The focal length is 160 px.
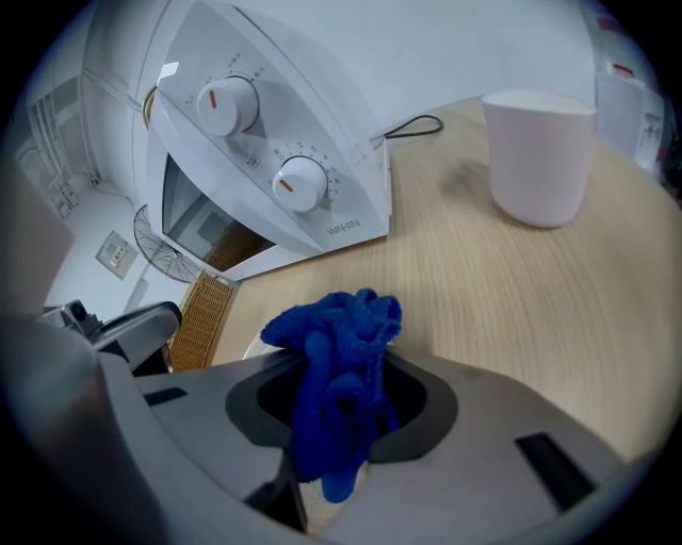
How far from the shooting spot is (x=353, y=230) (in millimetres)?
154

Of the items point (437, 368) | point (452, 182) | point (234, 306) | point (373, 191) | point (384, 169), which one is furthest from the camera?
point (234, 306)

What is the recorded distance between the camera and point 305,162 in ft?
0.322

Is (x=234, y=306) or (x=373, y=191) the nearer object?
(x=373, y=191)

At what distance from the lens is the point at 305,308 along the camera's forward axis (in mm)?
96

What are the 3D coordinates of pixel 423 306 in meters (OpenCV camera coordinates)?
(0.063, 0.028, 0.115)

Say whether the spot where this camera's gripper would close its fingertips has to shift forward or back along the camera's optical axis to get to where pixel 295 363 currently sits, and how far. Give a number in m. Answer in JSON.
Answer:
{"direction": "back", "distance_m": 0.032}

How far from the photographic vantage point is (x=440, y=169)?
0.610ft

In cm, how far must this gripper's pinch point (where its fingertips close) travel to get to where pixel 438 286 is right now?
9.2

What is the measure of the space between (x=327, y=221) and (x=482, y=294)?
5.59 inches

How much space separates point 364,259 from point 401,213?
7.4 cm

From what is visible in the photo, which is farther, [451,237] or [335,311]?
[451,237]

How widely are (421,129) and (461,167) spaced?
26.0 cm

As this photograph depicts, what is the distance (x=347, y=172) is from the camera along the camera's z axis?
0.344ft

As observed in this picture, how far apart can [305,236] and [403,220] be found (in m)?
0.112

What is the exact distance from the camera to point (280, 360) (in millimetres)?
75

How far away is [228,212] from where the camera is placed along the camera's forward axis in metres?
0.127

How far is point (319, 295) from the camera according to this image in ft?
0.614

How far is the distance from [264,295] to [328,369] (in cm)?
22.8

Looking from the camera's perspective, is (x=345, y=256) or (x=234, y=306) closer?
(x=345, y=256)

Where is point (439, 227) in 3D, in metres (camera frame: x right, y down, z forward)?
(0.096, -0.042, 0.142)

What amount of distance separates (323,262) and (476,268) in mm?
173

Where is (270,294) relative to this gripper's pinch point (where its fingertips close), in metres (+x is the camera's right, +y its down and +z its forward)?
(-0.114, -0.011, 0.150)

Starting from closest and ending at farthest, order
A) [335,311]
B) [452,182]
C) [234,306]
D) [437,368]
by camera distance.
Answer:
1. [437,368]
2. [335,311]
3. [452,182]
4. [234,306]

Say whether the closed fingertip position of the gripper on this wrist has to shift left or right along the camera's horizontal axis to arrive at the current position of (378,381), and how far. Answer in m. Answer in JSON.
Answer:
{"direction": "right", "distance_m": 0.027}

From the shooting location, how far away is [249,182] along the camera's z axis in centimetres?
11.9

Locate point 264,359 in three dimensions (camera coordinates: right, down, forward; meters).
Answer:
(-0.041, 0.048, 0.074)
